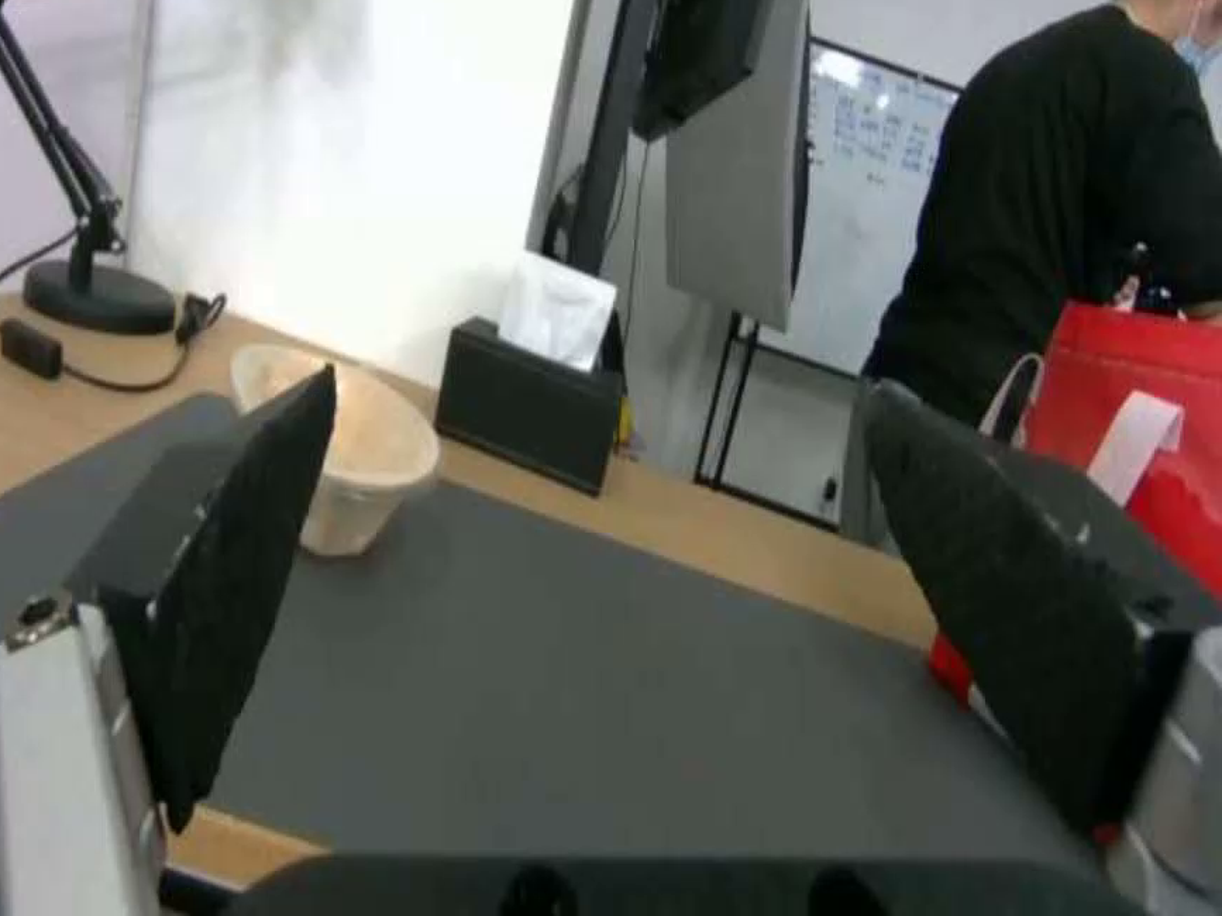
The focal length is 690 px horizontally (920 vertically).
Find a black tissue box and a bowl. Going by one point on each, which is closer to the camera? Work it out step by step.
Black tissue box: pixel (543, 413), depth ≈ 75.0 cm
Bowl: pixel (346, 519), depth ≈ 44.9 cm
Depths: 44.9 < 75.0
Closer to the camera: bowl
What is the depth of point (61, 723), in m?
0.064
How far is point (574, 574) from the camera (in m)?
0.576
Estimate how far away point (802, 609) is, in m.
0.664
